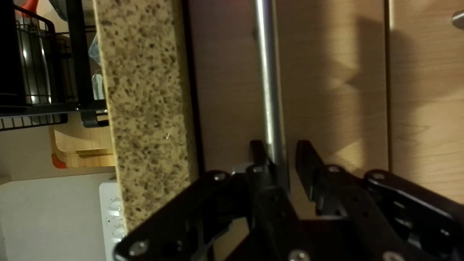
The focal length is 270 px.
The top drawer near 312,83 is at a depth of 6.7 in.
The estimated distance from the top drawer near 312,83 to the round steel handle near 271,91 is 1.8 in.
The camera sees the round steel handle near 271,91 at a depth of 5.4 in.
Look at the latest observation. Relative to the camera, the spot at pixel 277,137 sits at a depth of 5.5 in.
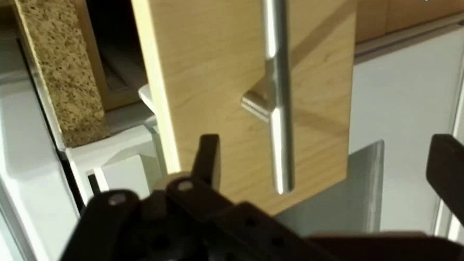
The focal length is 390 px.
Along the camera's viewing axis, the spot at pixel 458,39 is 23.8 in out.
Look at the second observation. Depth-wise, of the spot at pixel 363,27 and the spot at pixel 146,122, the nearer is the spot at pixel 146,122.
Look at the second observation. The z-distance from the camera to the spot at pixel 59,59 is 12.5 in.
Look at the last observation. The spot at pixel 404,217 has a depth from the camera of 28.7 in.
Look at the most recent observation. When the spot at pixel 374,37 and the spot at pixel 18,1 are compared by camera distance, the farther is the spot at pixel 374,37.
